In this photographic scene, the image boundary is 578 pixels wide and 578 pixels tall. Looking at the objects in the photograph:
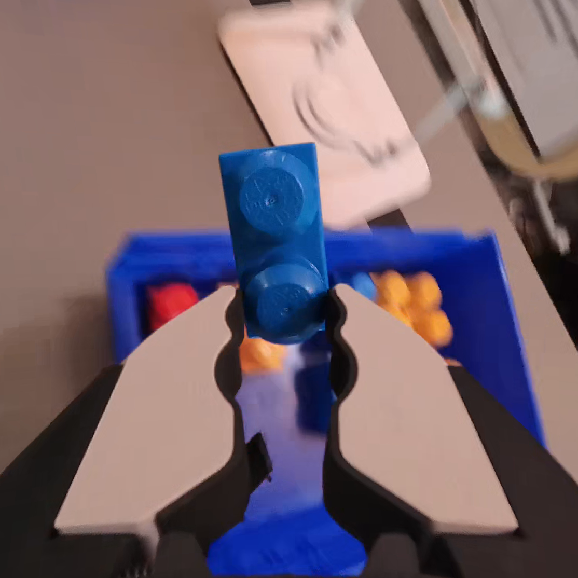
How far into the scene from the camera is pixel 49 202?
31.7 centimetres

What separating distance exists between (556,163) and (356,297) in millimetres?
223

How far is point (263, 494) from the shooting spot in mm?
318

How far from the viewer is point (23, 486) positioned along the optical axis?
0.214 feet

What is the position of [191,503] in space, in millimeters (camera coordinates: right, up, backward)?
(-16, -34, -64)

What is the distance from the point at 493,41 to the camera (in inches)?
10.70

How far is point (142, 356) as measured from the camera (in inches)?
3.76

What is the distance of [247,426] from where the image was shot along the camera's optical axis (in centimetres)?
32.7

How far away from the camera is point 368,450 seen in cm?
7.2

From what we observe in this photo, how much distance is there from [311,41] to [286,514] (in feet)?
1.483

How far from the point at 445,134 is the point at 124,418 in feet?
1.684

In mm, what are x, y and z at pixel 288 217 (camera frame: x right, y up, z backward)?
(0, 20, -122)

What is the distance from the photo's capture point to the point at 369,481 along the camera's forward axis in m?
0.066

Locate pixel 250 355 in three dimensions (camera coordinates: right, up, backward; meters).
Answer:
(-0.027, -0.049, -0.292)

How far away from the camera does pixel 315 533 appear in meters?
0.276
